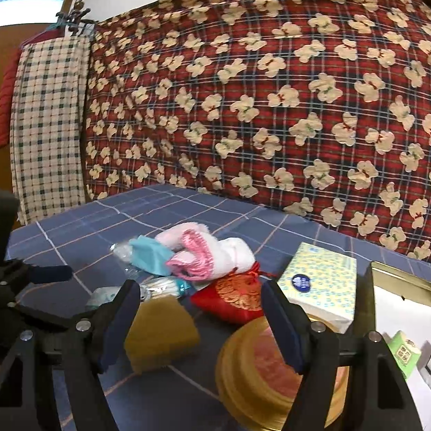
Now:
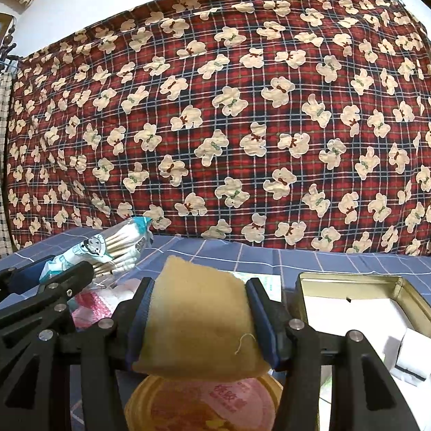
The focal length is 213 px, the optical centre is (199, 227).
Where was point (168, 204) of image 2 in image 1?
[257, 174]
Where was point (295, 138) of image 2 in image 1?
[381, 135]
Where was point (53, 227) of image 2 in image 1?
[132, 180]
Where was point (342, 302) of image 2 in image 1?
[398, 299]
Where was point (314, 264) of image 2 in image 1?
[379, 258]
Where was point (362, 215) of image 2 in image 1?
[428, 223]
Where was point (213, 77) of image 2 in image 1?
[309, 62]
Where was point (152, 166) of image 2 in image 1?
[247, 136]
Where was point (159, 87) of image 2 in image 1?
[257, 62]
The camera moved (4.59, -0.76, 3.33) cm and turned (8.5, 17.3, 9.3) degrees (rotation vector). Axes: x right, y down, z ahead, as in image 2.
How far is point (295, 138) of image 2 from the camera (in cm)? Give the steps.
Same point in image 1: (381, 135)
Lens distortion: too large to triangulate
Estimated depth ≈ 39.7 cm
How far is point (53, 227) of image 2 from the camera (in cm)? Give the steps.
Same point in image 1: (132, 180)
Lens distortion: too large to triangulate
Estimated depth ≈ 68.3 cm
